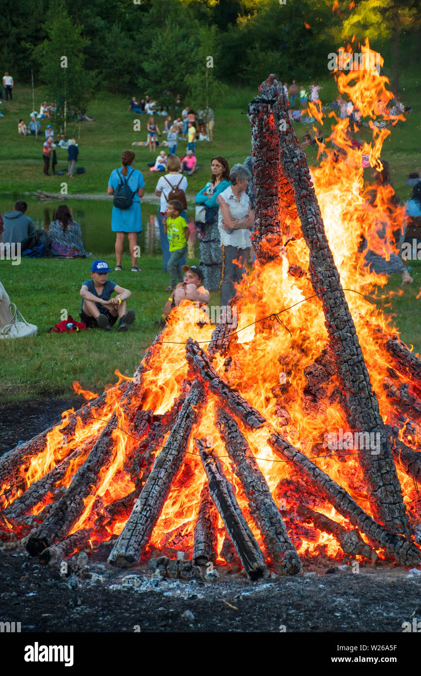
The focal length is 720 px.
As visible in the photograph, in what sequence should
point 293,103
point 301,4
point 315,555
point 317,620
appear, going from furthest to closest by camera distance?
point 301,4 → point 293,103 → point 315,555 → point 317,620

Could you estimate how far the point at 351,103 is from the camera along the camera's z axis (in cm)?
629

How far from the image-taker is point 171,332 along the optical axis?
6742 millimetres

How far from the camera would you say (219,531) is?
5.16 meters

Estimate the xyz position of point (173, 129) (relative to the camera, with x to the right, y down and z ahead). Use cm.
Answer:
(-188, -1055, 3650)

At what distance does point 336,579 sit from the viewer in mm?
4672

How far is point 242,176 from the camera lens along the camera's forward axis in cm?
921

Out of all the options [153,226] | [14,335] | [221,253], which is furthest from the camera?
[153,226]

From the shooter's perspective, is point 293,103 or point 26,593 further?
point 293,103

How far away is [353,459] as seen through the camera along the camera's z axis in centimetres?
555

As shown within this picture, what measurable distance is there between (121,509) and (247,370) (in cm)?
153

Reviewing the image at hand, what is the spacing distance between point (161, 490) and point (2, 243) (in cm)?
1245

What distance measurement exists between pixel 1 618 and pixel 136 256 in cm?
1099

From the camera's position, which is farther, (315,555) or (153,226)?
(153,226)

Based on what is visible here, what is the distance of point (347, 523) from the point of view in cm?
521

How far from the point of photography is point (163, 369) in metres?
6.39

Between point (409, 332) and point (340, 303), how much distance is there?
5.40 metres

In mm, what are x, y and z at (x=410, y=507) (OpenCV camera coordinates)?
(1538, 1299, 5539)

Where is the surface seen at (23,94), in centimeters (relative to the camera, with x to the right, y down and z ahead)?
(-1356, -1760, 5212)

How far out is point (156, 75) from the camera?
48781mm

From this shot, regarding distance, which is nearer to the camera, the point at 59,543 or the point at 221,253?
the point at 59,543

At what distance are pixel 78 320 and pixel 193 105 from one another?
34798 mm

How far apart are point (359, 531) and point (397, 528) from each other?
0.26 metres
